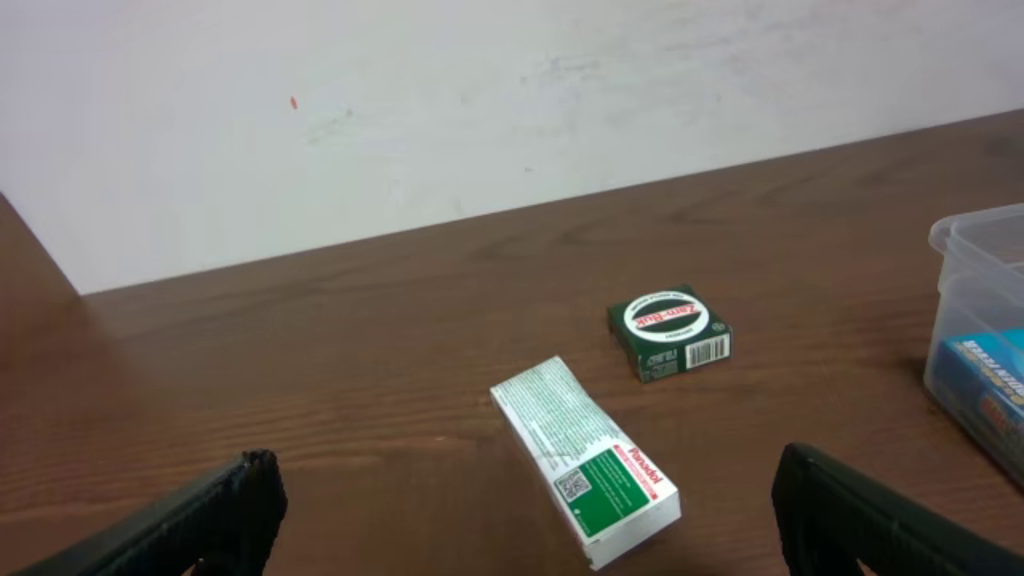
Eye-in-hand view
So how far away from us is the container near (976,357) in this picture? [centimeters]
24.7
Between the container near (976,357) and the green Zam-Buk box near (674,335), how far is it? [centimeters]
14.8
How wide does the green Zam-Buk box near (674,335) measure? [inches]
2.5
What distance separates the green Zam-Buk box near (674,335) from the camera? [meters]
0.334
